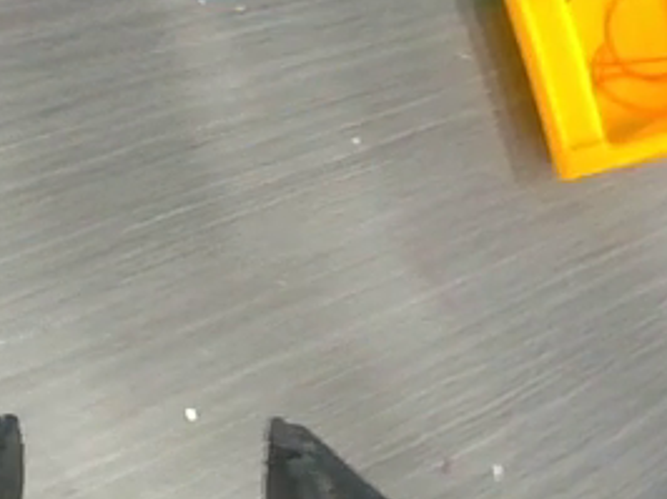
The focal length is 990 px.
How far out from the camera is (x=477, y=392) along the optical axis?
0.55 metres

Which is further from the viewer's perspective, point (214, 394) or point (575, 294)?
point (575, 294)

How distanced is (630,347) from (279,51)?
278 millimetres

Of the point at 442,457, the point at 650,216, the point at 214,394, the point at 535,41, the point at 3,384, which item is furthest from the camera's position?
the point at 650,216

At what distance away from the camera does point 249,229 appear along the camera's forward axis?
0.49 metres

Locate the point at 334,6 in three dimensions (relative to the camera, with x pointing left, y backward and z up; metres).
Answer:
(0.001, -0.539, 0.128)

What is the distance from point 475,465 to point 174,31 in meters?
0.28

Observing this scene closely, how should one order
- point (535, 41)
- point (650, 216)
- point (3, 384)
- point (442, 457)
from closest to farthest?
point (3, 384)
point (442, 457)
point (535, 41)
point (650, 216)

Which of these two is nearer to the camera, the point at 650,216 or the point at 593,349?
the point at 593,349

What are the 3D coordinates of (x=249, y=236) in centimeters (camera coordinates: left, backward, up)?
(4.2, -48.5, 0.6)

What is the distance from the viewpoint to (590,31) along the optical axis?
25.16 inches

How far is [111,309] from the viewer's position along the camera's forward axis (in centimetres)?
43.8

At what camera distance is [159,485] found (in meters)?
0.44

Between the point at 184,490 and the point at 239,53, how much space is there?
217mm

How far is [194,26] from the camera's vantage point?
0.49 m

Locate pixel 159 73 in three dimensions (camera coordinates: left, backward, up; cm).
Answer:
(8.4, -47.3, 8.4)

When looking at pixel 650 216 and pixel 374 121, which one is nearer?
pixel 374 121

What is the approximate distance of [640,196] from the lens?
2.119ft

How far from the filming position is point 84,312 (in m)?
0.43

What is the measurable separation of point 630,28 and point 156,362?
385mm

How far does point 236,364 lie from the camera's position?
1.540 ft

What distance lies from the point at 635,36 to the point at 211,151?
1.023ft

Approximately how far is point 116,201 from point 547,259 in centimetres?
26.5
